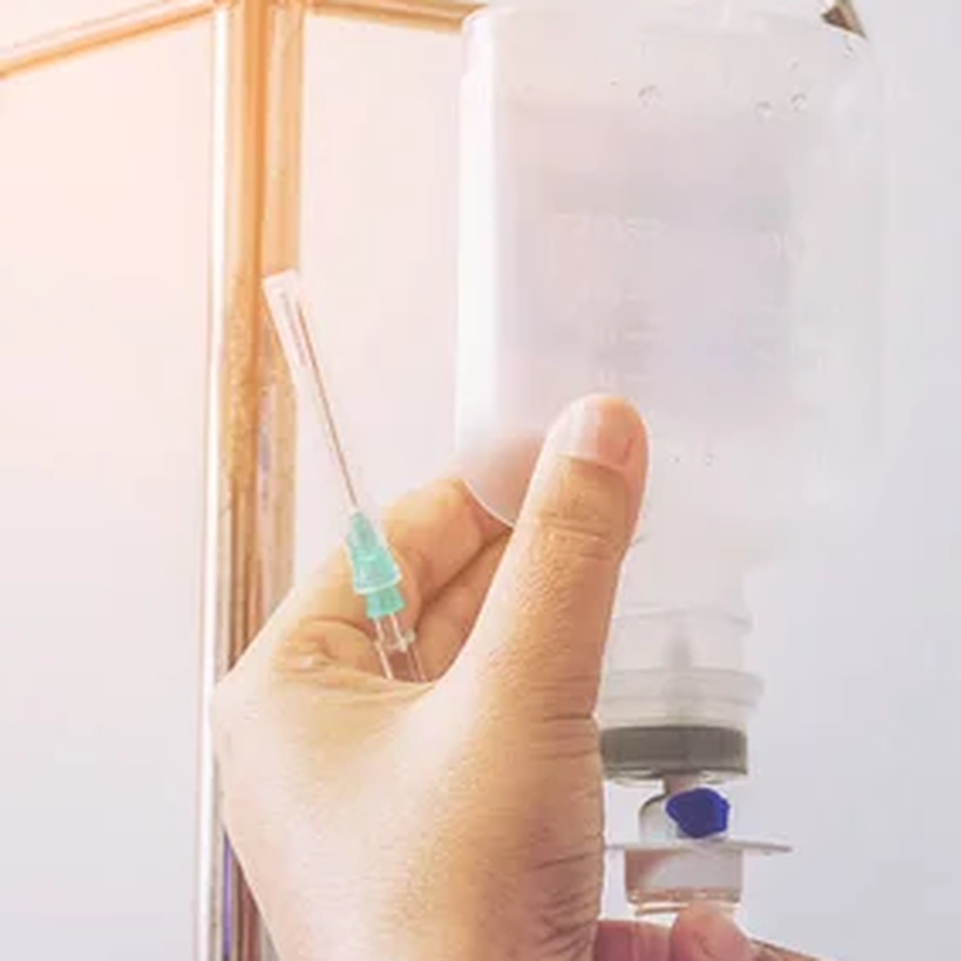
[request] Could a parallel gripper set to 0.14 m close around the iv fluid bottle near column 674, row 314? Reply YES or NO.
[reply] YES.
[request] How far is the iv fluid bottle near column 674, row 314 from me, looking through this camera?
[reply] The range from the camera to the iv fluid bottle near column 674, row 314 is 81 cm.
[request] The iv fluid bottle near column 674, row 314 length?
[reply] Taking its longest dimension, the iv fluid bottle near column 674, row 314 measures about 18 cm.
